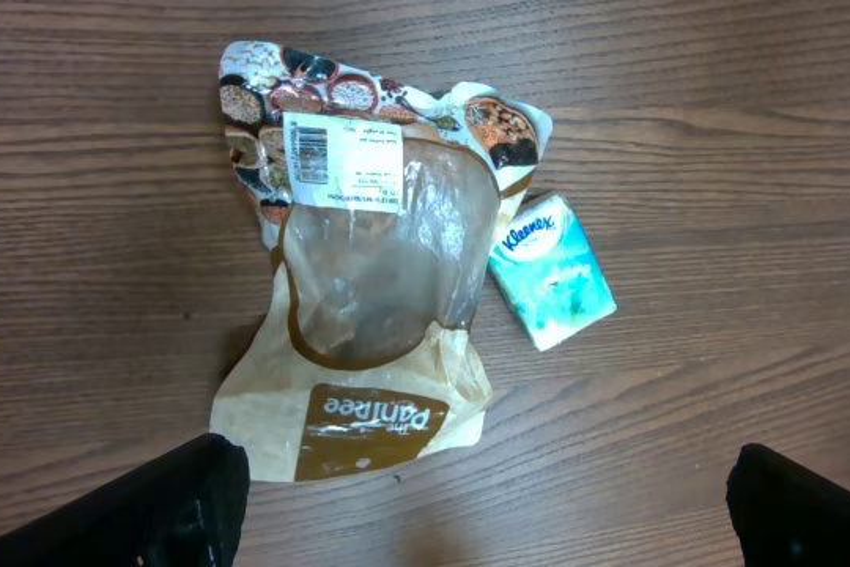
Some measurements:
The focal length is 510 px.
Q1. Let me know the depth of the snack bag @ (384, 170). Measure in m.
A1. Around 0.221 metres.

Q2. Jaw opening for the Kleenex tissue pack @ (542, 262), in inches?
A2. Maybe 2.0 inches.

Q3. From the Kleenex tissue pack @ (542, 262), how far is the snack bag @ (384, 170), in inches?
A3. Around 3.9 inches.

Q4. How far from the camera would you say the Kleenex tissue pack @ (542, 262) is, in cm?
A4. Approximately 27.3 centimetres.

